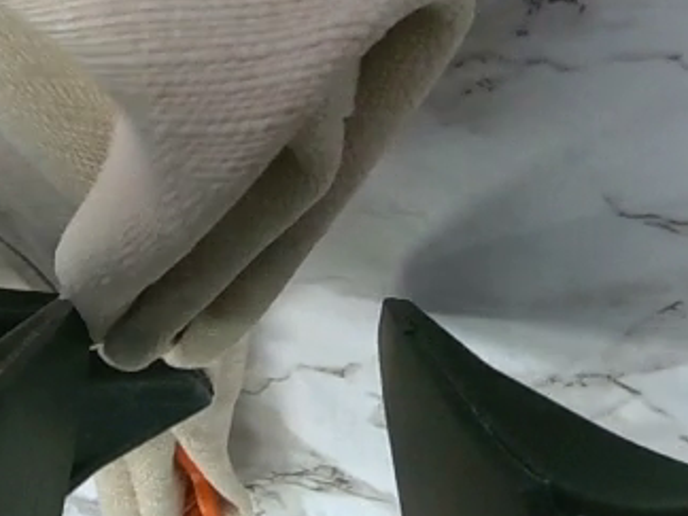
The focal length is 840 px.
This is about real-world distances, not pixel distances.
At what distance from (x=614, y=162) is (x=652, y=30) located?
0.021 m

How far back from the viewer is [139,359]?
144 mm

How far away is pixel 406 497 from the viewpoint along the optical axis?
13.0 cm

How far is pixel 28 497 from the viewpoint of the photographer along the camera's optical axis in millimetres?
111

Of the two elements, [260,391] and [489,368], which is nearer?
[489,368]

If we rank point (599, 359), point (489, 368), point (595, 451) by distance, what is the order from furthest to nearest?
1. point (599, 359)
2. point (489, 368)
3. point (595, 451)

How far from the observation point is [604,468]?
0.080 metres

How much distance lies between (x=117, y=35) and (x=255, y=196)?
0.109 ft

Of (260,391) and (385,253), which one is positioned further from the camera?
(260,391)

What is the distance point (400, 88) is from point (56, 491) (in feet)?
0.258

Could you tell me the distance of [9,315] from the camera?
152mm

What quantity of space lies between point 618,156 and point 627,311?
0.100 ft

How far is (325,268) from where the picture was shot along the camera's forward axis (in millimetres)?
159

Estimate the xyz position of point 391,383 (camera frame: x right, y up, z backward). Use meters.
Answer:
(0.008, -0.021, -0.141)

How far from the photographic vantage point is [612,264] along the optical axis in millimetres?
130

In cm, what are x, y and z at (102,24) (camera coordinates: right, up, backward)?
(-2.6, 2.5, -8.6)

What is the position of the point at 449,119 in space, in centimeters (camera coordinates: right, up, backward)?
(1.5, 2.0, -12.2)

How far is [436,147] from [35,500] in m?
0.077

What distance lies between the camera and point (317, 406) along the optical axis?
198 millimetres

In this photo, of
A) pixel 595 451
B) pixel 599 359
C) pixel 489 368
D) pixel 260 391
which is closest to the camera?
pixel 595 451

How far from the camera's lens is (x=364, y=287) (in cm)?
15.8

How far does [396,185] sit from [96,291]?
0.050 metres

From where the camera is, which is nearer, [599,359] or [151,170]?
[151,170]
